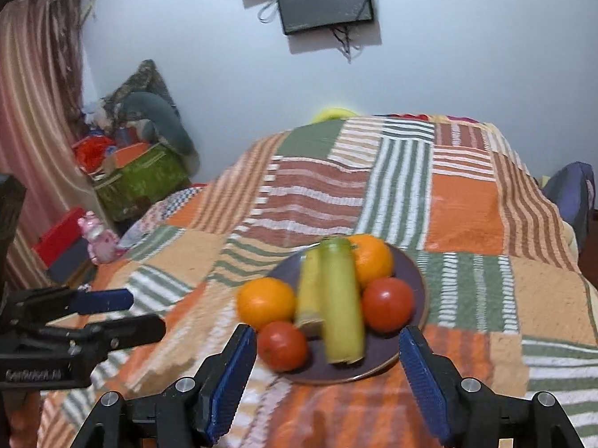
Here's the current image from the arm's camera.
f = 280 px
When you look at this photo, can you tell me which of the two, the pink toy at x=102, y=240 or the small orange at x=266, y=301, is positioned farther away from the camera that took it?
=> pink toy
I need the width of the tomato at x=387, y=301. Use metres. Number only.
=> 0.046
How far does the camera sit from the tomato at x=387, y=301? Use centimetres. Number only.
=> 23.0
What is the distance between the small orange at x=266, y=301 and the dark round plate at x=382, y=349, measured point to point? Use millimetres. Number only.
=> 117
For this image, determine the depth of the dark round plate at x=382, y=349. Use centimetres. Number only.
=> 23.0
